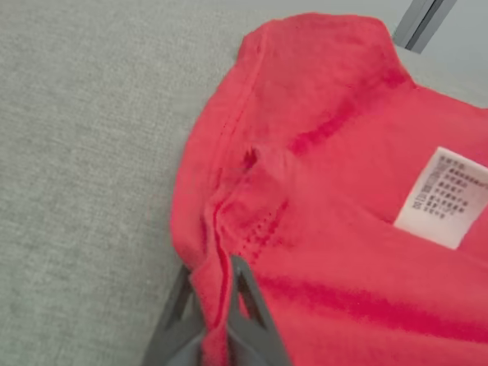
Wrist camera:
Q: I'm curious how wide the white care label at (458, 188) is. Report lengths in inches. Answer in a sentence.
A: The white care label at (458, 188) measures 1.1 inches across.
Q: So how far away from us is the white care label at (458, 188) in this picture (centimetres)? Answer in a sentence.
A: The white care label at (458, 188) has a depth from the camera of 14.4 centimetres.
